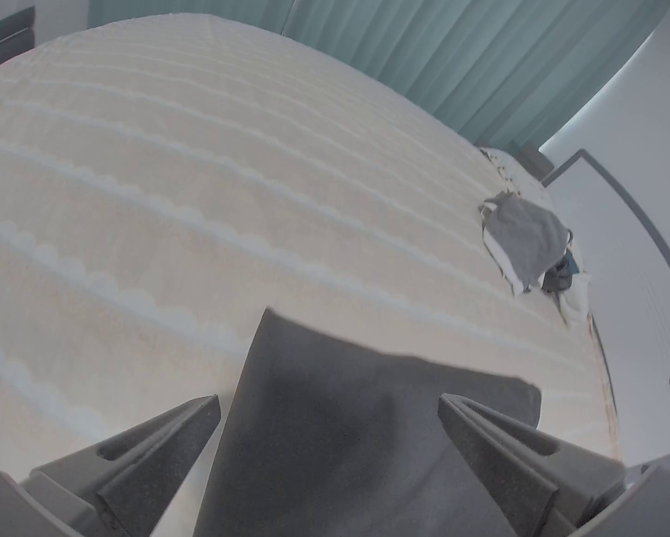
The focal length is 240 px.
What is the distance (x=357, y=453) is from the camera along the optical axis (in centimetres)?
11.1

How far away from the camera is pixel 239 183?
20.9cm

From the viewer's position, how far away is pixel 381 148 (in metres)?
0.409

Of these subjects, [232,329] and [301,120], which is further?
[301,120]

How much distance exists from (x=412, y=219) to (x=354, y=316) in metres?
0.187

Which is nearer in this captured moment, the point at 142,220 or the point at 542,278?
the point at 142,220

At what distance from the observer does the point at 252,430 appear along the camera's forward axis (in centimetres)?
10.2

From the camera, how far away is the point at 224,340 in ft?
0.445

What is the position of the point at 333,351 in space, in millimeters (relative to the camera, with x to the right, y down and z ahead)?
(-1, 51, 141)

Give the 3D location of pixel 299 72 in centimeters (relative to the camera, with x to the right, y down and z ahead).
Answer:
(-8.4, -48.7, 49.4)

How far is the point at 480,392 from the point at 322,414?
0.147m

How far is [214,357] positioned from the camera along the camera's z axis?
12.8 cm

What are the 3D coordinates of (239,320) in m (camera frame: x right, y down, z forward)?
(-0.063, 0.034, 0.147)

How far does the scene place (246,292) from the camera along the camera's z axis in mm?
160

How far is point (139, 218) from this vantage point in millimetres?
147

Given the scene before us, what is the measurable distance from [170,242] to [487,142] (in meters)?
1.863

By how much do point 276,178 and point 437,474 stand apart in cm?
28.9

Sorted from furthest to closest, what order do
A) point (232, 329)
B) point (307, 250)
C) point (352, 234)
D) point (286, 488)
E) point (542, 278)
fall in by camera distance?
point (542, 278)
point (352, 234)
point (307, 250)
point (232, 329)
point (286, 488)

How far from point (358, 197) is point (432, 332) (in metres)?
0.174

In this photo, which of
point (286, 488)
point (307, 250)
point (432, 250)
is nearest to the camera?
point (286, 488)

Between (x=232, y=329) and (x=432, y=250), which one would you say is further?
(x=432, y=250)

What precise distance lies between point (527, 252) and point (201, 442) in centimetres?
52.2

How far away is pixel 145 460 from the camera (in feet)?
0.132
